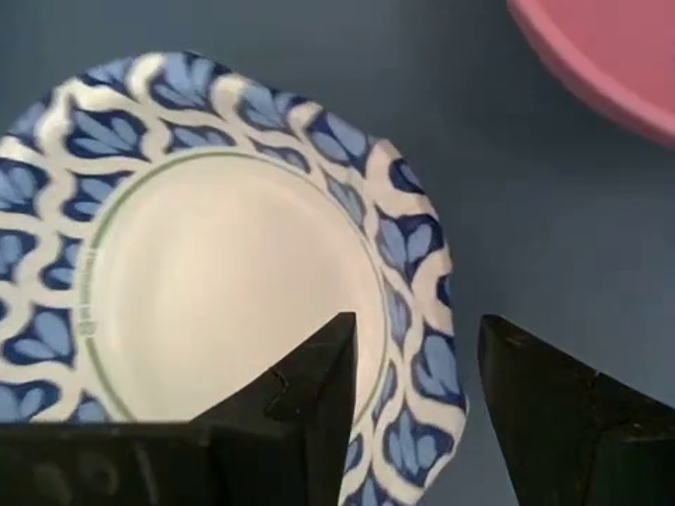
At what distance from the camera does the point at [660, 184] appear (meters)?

0.137

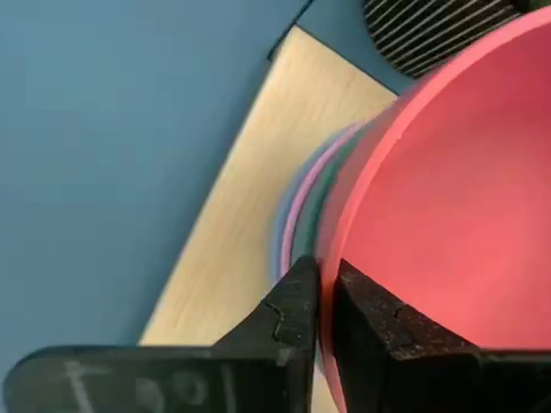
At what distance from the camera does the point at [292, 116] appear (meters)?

0.259

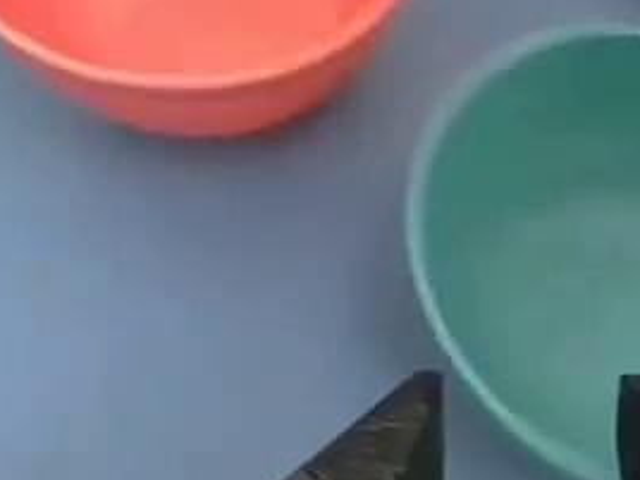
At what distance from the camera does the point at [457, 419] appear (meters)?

0.261

